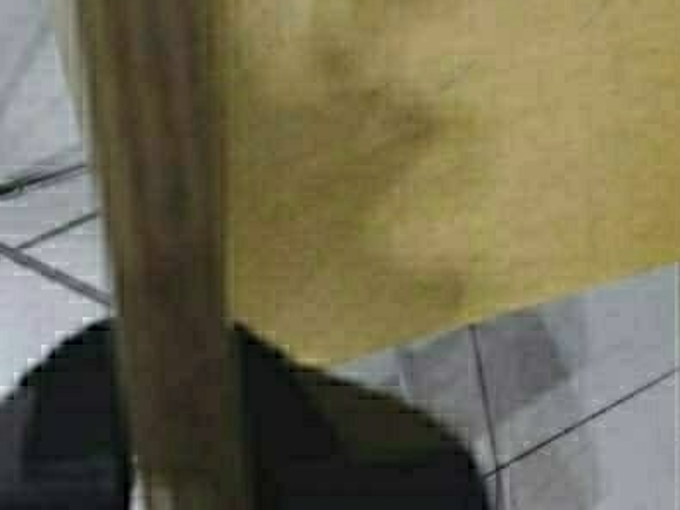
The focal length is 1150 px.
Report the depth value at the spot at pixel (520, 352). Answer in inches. 46.5 inches
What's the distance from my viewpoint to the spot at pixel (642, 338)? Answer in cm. 125.8 centimeters
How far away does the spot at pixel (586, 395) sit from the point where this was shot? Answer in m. 1.258 meters
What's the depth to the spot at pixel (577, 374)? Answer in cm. 123.7 centimeters
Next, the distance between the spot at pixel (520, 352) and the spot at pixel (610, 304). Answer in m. 0.112 meters
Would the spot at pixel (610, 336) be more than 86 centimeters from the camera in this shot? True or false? true
